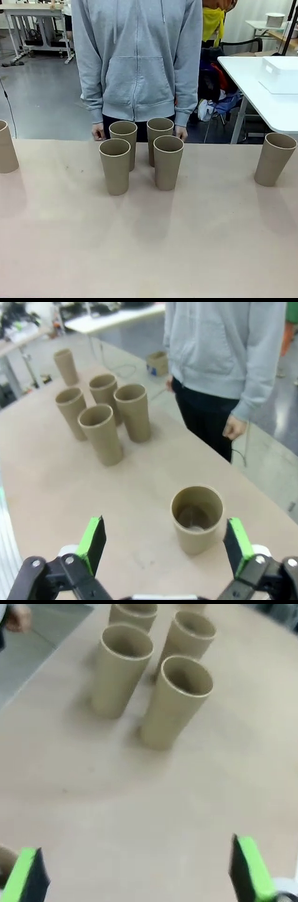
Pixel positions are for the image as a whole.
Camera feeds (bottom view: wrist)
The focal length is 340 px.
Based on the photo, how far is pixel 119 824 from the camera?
516 millimetres

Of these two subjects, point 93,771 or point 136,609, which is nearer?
point 93,771

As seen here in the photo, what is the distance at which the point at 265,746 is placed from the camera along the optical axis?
2.339 ft

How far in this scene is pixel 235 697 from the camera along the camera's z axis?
30.27 inches

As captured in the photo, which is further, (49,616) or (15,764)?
(49,616)

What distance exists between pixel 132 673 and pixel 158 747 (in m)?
0.150

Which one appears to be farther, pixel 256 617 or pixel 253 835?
pixel 256 617

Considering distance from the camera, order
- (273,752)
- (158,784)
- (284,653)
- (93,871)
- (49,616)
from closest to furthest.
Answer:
(93,871) → (158,784) → (273,752) → (284,653) → (49,616)

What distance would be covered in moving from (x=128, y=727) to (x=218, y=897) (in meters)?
0.336

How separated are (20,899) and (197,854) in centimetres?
46.2

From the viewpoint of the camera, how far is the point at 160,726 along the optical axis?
1.816 ft

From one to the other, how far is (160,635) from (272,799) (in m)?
0.469

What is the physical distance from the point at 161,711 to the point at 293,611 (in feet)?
5.910

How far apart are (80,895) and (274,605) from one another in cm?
256.0

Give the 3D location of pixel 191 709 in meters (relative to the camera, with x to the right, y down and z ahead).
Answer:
(0.065, -0.065, 0.509)

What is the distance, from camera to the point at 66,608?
225.6 cm

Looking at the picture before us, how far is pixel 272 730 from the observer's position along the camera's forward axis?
0.749m

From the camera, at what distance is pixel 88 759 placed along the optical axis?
1.844 feet

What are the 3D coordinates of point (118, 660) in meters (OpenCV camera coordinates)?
(-0.043, -0.136, 0.489)

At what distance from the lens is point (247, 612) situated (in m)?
1.047

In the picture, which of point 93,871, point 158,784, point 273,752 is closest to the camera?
point 93,871

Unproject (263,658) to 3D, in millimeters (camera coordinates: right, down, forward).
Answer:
(330, -264, 913)

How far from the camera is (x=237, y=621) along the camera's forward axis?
3.243 feet
